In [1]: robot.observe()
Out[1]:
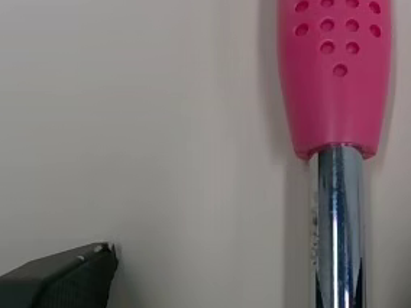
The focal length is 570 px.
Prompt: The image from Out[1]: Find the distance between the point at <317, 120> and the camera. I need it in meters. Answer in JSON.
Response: {"value_m": 0.098}

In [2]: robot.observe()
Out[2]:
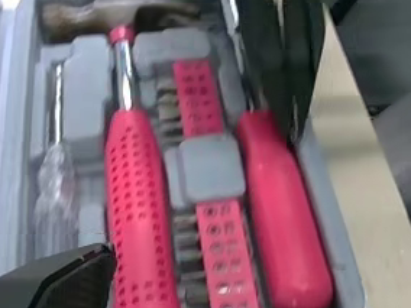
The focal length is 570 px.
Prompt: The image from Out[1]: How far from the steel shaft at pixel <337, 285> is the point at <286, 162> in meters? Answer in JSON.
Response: {"value_m": 0.030}

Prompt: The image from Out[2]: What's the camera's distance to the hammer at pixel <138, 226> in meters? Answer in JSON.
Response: {"value_m": 0.207}

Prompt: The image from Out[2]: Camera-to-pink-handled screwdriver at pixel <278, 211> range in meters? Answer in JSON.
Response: {"value_m": 0.203}

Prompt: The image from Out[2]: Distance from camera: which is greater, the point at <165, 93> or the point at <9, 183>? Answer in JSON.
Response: {"value": "point at <165, 93>"}

